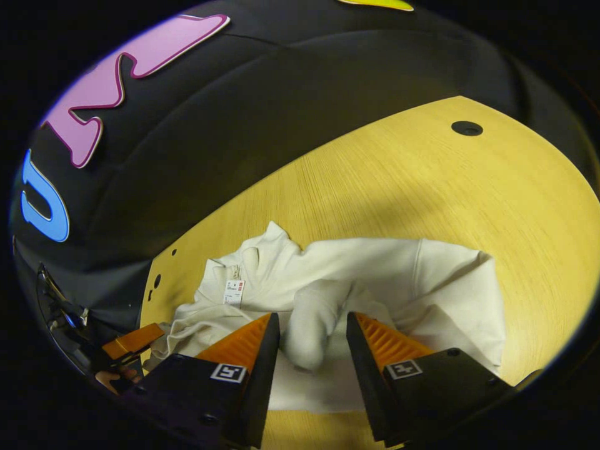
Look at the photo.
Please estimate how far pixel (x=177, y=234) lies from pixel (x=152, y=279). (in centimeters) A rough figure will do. 23 centimeters
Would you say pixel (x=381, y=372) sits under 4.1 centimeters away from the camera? no
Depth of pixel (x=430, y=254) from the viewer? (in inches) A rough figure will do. 6 inches
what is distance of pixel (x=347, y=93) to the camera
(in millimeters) 256 millimeters
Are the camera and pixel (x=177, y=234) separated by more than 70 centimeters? no
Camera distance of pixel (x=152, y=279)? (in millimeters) 507 millimeters
